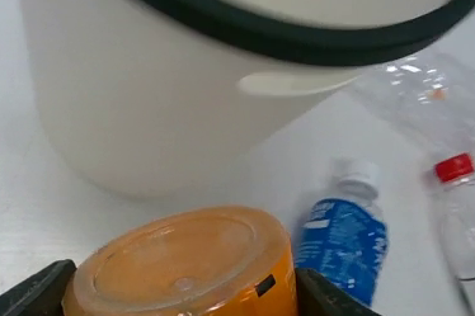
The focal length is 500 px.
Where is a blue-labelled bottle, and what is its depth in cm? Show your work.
Position in the image: (343, 243)
Edges: (308, 216), (386, 239)
Size in the image = √((386 - 308)² + (239 - 216)²) = 81 px
Physical size ≈ 6.0 cm
Depth = focal length × physical size / size in the image = 500 × 6.0 / 81 = 37.0 cm
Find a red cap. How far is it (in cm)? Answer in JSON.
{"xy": [459, 166], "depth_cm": 42.0}
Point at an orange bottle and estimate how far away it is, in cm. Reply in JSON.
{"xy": [182, 307], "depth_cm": 10.8}
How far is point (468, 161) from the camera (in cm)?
42.3
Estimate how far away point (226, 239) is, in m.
0.13
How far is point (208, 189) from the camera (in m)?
0.38
